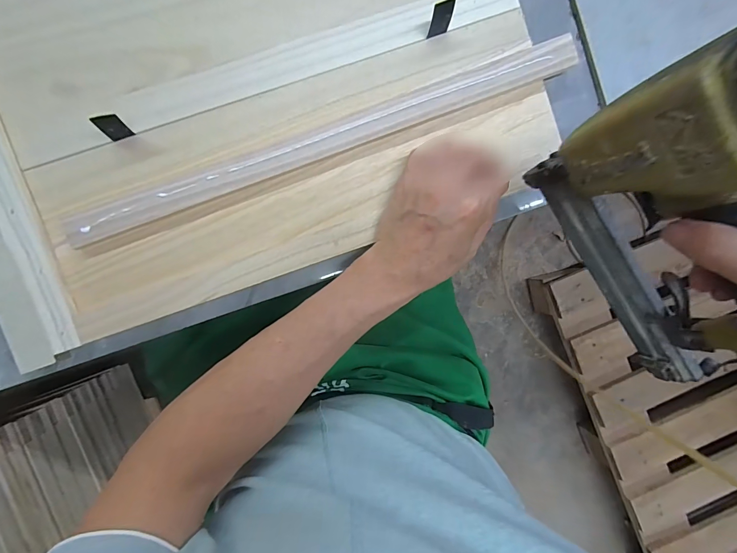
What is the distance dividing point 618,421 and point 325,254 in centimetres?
98.6

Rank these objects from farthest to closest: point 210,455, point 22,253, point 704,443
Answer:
point 704,443, point 22,253, point 210,455

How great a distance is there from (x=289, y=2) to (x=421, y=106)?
14.3 centimetres

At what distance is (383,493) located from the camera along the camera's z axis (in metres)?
0.235

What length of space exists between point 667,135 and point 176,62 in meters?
0.348

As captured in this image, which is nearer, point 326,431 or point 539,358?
point 326,431

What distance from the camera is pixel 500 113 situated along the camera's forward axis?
1.002 ft

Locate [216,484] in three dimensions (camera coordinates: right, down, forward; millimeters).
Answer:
(-106, 145, 238)

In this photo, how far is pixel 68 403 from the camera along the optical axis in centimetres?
41.8

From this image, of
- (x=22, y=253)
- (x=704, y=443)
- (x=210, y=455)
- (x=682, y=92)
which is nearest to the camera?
(x=682, y=92)

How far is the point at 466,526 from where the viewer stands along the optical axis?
0.703 feet

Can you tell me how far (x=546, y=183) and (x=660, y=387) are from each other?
3.070ft

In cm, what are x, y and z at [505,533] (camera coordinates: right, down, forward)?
(8.4, 15.7, 20.9)

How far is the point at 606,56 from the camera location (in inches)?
12.17

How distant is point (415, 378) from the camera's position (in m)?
0.381

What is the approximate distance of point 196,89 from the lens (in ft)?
0.955

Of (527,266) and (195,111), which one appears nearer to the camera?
(195,111)

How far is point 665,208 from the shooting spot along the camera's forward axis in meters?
0.196

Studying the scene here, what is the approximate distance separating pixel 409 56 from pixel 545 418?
105.3 centimetres

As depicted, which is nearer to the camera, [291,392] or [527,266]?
[291,392]

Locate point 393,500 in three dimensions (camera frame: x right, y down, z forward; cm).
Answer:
(1.7, 15.0, 23.0)

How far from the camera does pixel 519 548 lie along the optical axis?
0.203 meters

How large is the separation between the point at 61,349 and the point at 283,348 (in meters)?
0.193
